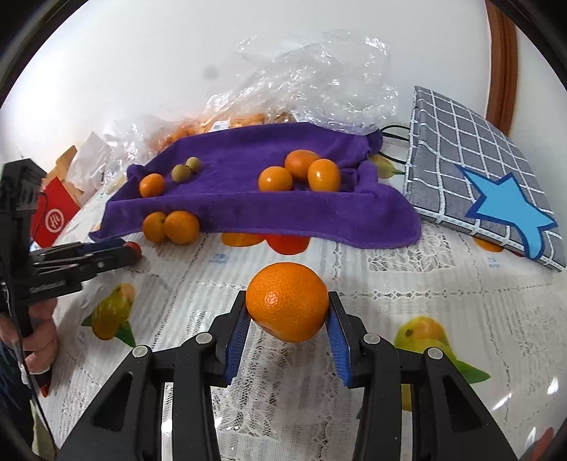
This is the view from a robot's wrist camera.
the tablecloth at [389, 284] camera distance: 5.6 inches
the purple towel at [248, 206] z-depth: 7.1 inches
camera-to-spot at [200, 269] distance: 6.8 inches
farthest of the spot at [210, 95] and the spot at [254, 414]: the spot at [210, 95]
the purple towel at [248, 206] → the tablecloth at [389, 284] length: 5.0 inches
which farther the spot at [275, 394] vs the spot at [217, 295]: the spot at [217, 295]
